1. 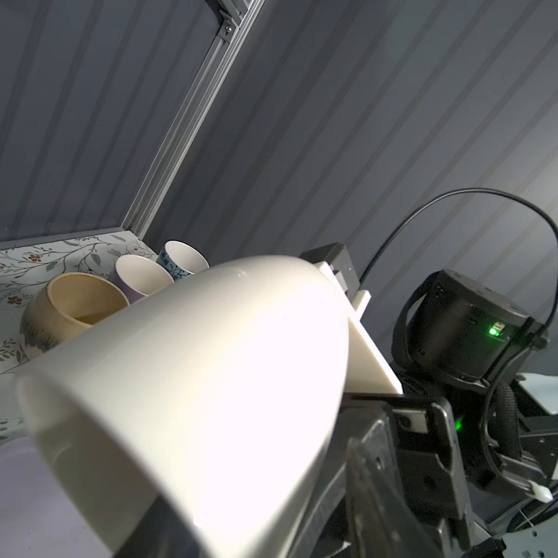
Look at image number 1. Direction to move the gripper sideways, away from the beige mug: right.
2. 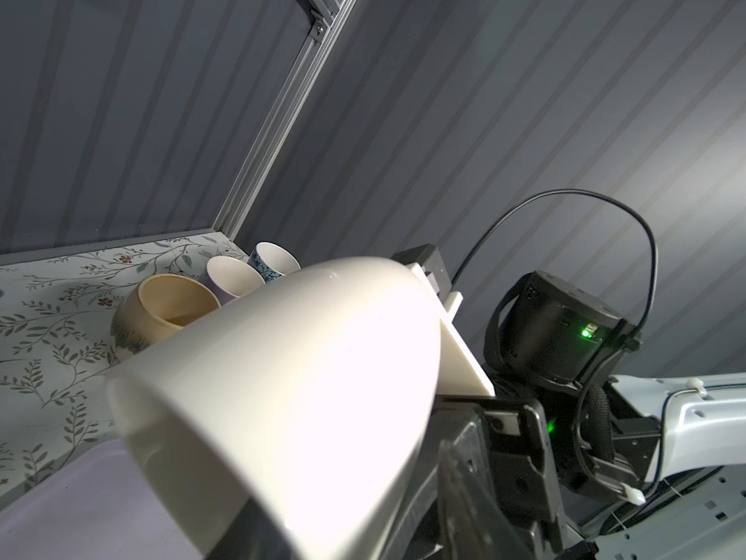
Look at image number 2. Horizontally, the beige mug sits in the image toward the left.
